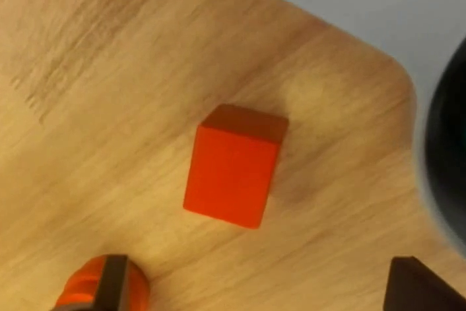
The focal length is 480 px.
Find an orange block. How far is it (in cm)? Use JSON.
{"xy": [239, 133], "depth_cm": 15.8}
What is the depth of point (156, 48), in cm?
18.7
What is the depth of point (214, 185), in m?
0.166
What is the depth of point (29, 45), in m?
0.203
